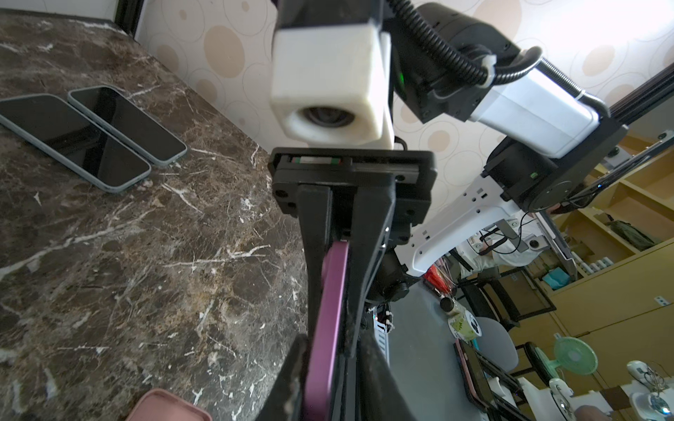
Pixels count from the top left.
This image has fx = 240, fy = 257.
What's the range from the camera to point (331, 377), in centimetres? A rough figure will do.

7 cm

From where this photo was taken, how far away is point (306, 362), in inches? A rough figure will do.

3 in

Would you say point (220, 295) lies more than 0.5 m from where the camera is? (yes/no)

No

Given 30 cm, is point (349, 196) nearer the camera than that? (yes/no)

Yes

